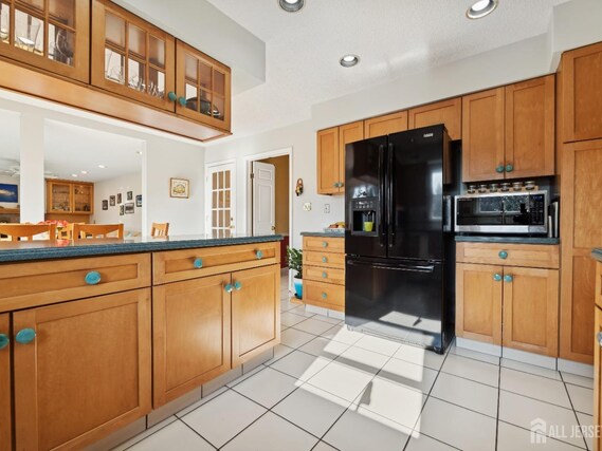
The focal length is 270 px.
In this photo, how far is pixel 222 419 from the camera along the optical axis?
4.71 ft

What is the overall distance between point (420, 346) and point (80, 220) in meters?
12.0

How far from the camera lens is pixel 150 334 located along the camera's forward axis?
129 centimetres

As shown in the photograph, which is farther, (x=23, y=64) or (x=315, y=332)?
(x=315, y=332)

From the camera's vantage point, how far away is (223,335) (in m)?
1.63

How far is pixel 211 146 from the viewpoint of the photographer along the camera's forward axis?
532 centimetres

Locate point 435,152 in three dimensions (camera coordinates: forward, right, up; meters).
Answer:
(2.17, 1.07, 0.58)

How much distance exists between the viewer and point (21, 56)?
129cm

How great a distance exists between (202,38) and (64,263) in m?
1.74

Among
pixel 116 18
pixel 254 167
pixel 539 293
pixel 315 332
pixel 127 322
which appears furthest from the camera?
pixel 254 167

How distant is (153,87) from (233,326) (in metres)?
1.62

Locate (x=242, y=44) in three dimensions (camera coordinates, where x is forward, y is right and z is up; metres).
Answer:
(2.19, -0.46, 1.45)

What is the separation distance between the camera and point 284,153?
4.21 meters

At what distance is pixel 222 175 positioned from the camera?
5.15 m

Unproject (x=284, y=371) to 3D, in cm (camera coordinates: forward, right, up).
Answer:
(191, -12, -102)

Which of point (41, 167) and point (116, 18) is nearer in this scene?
point (116, 18)

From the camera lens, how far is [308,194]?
3.87 meters

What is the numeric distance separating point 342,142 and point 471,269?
1944mm

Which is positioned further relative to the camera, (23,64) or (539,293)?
(539,293)

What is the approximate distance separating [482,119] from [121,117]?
9.58ft

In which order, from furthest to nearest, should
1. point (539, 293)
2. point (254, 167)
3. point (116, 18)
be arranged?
point (254, 167)
point (539, 293)
point (116, 18)

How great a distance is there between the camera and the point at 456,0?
184 centimetres

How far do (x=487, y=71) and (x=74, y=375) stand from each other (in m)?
3.43
